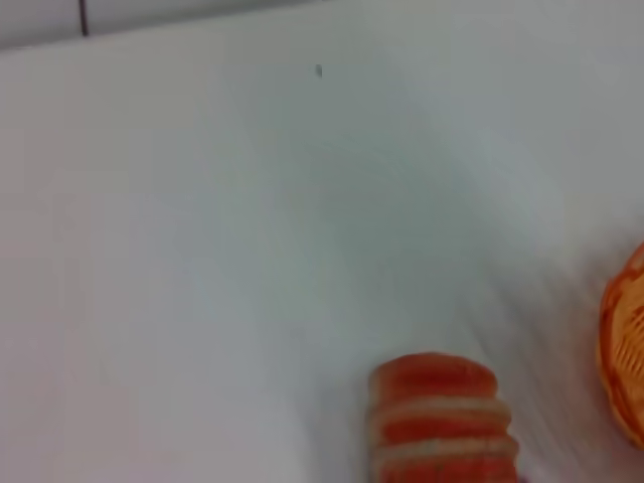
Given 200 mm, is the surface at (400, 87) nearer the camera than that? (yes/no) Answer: No
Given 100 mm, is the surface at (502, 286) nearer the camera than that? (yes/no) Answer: No
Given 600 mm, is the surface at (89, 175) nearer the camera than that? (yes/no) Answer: Yes
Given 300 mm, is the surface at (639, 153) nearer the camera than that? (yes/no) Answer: No
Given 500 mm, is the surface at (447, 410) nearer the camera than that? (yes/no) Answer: Yes
